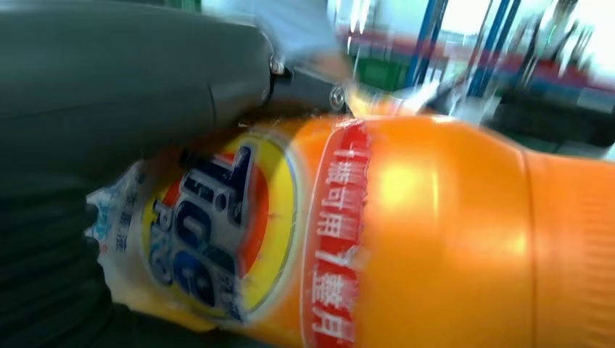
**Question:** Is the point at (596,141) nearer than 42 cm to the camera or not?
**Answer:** No.

